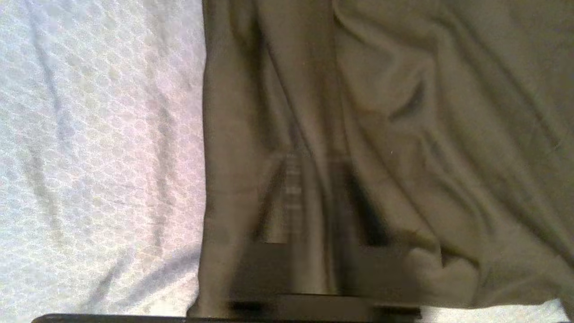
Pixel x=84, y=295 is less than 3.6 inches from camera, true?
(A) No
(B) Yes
(A) No
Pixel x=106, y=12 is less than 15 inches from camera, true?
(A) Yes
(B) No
(A) Yes
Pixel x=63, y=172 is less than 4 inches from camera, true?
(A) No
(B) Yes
(A) No
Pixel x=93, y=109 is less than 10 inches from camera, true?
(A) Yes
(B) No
(A) Yes
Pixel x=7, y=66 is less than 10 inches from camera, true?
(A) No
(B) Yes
(B) Yes
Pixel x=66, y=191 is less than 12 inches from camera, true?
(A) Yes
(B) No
(A) Yes
